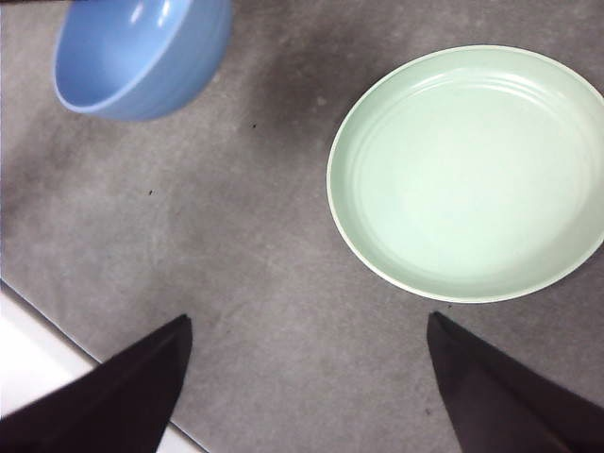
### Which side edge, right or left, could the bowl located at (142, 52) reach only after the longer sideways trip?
right

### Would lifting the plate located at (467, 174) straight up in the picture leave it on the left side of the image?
no

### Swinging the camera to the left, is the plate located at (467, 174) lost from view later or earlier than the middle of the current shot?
earlier

